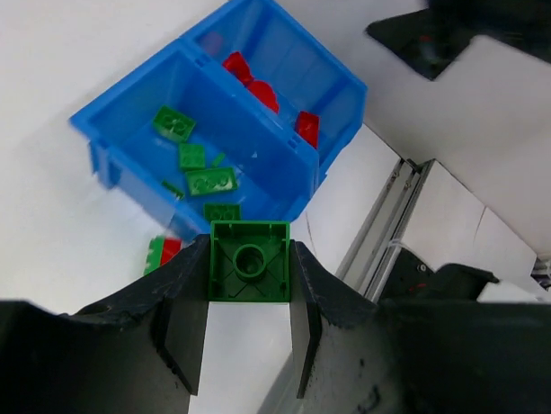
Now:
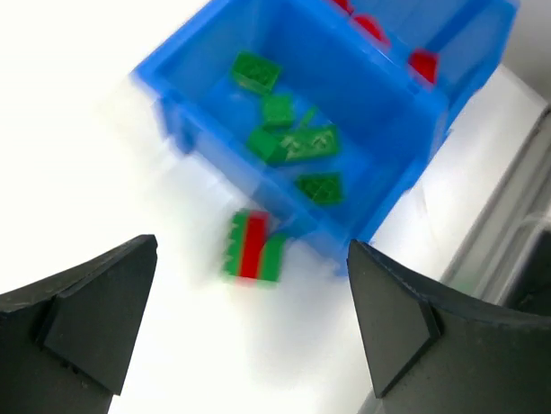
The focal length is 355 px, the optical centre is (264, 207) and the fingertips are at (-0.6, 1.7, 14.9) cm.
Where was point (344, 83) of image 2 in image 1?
[243, 136]
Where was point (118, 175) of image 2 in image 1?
[45, 206]
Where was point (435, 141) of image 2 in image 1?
[313, 183]
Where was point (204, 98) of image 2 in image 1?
[128, 143]
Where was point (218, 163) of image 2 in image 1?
[138, 197]
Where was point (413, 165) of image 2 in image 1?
[297, 200]
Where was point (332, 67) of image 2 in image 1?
[234, 123]
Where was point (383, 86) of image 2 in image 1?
[271, 141]
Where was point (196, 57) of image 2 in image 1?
[123, 110]
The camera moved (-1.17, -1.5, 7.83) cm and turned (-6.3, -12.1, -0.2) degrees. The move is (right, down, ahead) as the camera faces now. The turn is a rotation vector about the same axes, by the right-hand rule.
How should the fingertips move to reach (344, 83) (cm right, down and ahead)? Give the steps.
Match in image 1: (243, 136)
Lens distortion: small
With the camera's turn undone = (243, 136) rotated by (6.3, 12.1, 0.2) degrees = (319, 93)
Parallax in x = 319 - 344 = -25 px
Pixels from centre = 319 - 264 = 55 px
Depth = (focal length * move right - pixels from centre * move ahead) / parallax = (355 * (-1.17) - 55 * 7.83) / (-25) = (-415.35 - 430.65) / (-25) = -846 / (-25) = 33.8 cm
Right of the camera = (x - centre x) * depth / focal length = (344 - 264) * 33.8 / 355 = 7.6 cm
Down from the camera = (y - centre y) * depth / focal length = (83 - 207) * 33.8 / 355 = -11.8 cm
Offset = (right, down, depth) - fingertips = (7.6, -11.8, 33.8) - (-0.6, 1.7, 14.9) = (8.2, -13.5, 18.9) cm
Between the fingers? no
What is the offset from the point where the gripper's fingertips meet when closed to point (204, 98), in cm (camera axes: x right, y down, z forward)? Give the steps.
Match in image 1: (128, 143)
Lens distortion: small
With the camera's turn undone = (128, 143) rotated by (6.3, 12.1, 0.2) degrees = (207, 106)
Parallax in y = 106 - 98 = 8 px, too small to triangulate
Depth ~ 37.4 cm
Right of the camera = (x - centre x) * depth / focal length = (204 - 264) * 37.4 / 355 = -6.3 cm
Down from the camera = (y - centre y) * depth / focal length = (98 - 207) * 37.4 / 355 = -11.5 cm
Offset = (right, down, depth) - fingertips = (-6.3, -11.5, 37.4) - (-0.6, 1.7, 14.9) = (-5.7, -13.2, 22.5) cm
Between the fingers? no
